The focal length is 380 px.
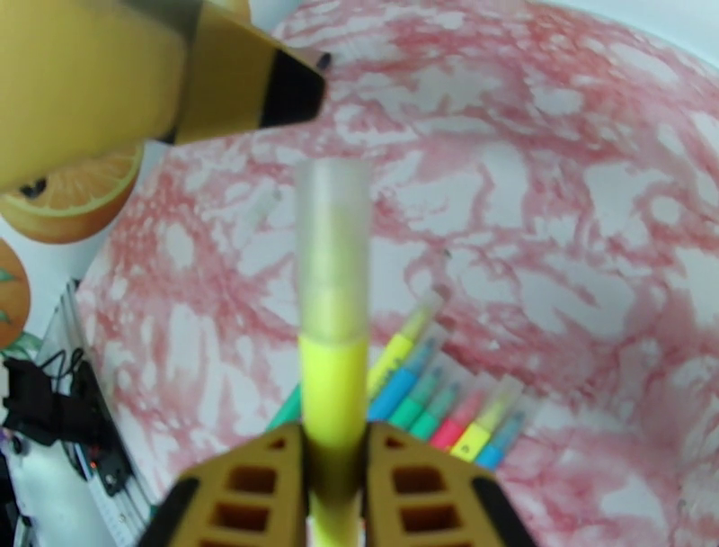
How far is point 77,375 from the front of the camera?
0.41 metres

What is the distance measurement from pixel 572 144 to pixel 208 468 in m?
0.30

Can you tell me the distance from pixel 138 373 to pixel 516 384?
37.4 centimetres

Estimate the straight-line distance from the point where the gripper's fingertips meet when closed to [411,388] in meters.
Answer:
0.14

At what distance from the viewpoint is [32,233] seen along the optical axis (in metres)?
0.47

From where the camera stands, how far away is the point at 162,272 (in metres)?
0.40

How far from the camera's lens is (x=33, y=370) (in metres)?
0.29

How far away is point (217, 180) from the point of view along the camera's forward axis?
41.9 cm

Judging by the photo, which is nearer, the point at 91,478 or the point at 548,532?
the point at 548,532

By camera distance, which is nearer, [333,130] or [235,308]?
[235,308]

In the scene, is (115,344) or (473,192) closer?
(473,192)

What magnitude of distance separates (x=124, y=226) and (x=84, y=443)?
0.33 metres

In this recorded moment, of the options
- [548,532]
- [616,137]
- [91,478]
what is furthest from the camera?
[91,478]

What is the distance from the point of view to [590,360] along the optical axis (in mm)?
184

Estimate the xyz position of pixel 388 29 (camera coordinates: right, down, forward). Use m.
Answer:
(0.060, -0.287, 0.400)

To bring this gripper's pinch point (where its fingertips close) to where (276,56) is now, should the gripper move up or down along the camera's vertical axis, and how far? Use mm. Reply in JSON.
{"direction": "up", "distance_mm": 111}

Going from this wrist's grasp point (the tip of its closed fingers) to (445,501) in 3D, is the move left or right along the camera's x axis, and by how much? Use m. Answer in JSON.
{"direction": "right", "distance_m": 0.017}

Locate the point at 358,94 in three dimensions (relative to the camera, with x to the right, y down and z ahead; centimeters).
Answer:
(1.9, -17.5, 37.1)

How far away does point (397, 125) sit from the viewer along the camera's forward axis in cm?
32.8

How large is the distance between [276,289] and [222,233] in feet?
0.34

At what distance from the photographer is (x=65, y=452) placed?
384 millimetres

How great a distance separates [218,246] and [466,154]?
254 mm

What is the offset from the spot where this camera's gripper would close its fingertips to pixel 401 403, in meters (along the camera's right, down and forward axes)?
(0.036, 0.042, 0.132)

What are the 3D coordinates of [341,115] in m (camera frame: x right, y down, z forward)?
(0.001, -0.148, 0.368)

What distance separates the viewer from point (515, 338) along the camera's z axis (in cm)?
21.4

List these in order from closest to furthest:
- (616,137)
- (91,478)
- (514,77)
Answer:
(616,137) → (514,77) → (91,478)

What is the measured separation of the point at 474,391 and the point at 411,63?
0.33 meters
